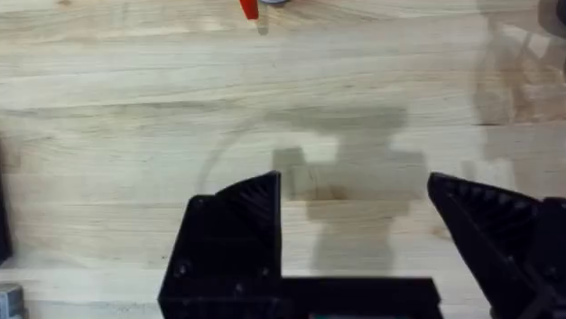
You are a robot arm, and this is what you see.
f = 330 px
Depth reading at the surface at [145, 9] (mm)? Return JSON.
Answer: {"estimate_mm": 455}
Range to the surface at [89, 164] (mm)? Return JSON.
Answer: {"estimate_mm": 460}
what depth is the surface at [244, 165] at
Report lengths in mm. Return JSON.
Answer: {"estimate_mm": 442}
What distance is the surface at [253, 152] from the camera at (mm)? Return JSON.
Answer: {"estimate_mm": 441}
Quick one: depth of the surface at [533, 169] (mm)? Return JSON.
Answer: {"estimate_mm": 410}
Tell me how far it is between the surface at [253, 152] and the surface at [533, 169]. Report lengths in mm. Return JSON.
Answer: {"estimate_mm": 353}
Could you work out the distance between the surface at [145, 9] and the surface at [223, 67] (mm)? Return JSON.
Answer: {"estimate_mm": 137}
